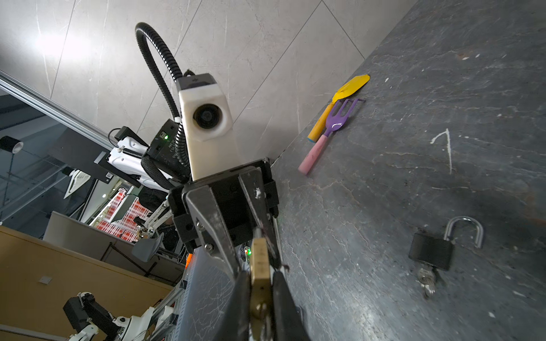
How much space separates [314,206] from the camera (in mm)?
396

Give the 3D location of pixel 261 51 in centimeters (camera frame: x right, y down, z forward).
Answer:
(0.1, -34.1, 58.1)

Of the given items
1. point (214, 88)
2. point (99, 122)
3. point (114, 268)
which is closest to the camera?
point (214, 88)

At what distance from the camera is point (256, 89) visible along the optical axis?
2.078ft

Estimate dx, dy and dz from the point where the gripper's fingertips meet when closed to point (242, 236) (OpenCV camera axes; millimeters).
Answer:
(-17, 10, 93)

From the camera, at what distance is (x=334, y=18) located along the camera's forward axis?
55.0 centimetres

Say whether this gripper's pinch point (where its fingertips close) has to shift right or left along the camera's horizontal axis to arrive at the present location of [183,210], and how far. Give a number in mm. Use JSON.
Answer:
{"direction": "left", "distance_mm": 73}

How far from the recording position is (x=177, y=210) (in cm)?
17.7

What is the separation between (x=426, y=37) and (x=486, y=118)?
0.821 ft

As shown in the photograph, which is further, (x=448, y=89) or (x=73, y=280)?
(x=73, y=280)

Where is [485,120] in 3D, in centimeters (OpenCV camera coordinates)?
(27.5, -5.8, 23.3)

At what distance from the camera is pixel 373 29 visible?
569 mm

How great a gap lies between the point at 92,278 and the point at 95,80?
7.319 ft

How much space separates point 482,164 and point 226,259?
0.960 feet

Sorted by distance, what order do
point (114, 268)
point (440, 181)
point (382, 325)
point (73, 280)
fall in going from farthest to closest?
1. point (114, 268)
2. point (73, 280)
3. point (440, 181)
4. point (382, 325)

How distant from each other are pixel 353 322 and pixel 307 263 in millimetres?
108

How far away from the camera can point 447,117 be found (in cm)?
27.2

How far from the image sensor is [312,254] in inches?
13.41

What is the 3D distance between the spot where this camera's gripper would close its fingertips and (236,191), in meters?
0.09

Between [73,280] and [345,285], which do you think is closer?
[345,285]

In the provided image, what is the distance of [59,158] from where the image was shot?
742 millimetres

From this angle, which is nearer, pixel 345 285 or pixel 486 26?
pixel 345 285

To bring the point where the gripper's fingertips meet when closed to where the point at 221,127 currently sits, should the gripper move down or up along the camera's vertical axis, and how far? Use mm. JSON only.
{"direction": "up", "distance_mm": 83}

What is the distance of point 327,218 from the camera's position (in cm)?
35.3

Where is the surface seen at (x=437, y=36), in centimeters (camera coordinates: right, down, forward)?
(33.5, -23.9, 36.2)

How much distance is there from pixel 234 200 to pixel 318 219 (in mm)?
240

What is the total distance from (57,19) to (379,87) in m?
0.84
